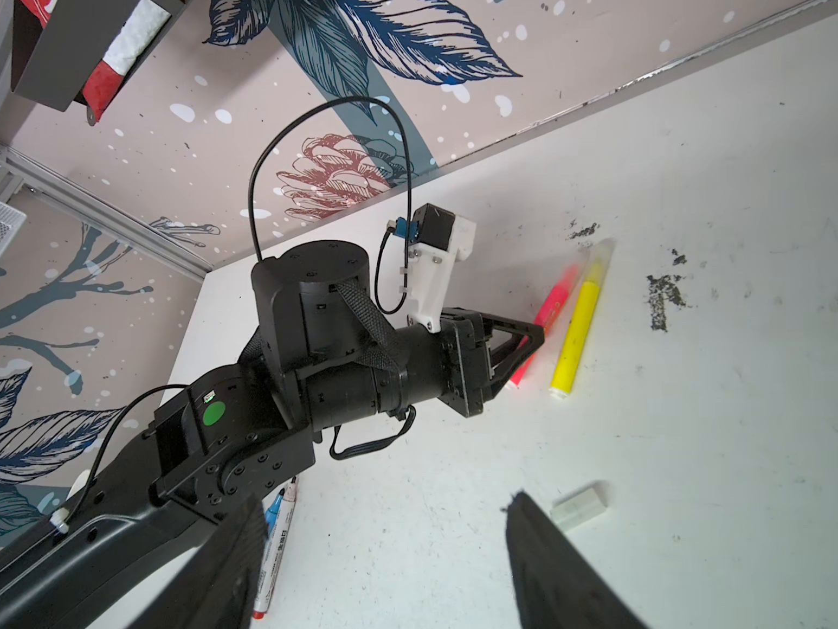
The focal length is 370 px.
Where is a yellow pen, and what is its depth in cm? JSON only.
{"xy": [562, 383], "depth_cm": 30.1}
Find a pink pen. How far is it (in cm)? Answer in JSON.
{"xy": [551, 308], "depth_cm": 33.4}
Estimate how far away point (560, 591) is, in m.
0.07
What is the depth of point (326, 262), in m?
0.23
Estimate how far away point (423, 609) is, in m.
0.31
